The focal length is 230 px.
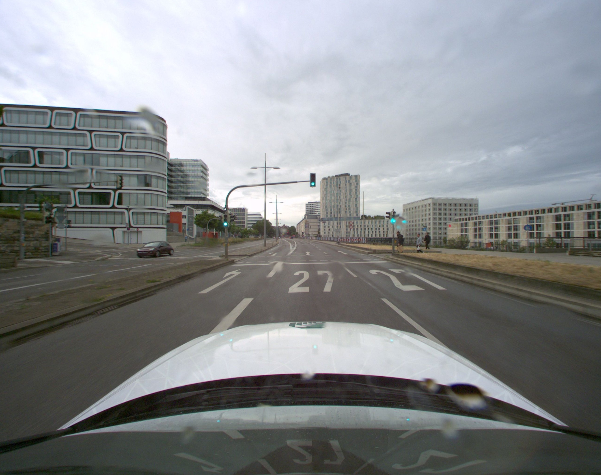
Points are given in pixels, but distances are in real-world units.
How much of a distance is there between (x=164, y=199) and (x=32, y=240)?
3034cm

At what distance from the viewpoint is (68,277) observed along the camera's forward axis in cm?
1027

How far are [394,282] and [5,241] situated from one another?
25.0 meters

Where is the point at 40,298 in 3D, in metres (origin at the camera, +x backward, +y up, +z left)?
(-5.57, -1.46, 6.23)

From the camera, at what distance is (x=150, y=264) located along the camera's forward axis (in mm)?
14972

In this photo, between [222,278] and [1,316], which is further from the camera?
[222,278]

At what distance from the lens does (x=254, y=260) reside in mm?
15378

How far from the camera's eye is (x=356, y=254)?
18505 millimetres

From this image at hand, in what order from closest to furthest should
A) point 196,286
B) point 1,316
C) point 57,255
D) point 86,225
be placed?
point 1,316 → point 196,286 → point 57,255 → point 86,225

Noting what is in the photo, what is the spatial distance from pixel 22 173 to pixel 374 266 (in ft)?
204

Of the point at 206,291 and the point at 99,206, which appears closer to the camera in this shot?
the point at 206,291

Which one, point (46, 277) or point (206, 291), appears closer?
point (206, 291)

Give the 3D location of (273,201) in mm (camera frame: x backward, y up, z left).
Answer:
(-71424, 11059, 8386)

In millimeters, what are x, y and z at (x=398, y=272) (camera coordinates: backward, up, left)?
(-8984, -1387, -3922)

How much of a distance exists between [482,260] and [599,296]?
4.87m

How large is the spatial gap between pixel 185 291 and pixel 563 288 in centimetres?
935

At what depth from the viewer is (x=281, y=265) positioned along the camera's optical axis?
12.1m

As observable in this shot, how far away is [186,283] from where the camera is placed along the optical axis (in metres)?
8.01

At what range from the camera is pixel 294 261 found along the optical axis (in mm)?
14230

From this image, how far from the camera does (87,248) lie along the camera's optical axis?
2875 cm

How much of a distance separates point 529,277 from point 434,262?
424 centimetres

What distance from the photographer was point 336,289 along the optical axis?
648 centimetres

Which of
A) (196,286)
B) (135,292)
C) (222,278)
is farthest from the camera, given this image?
(222,278)
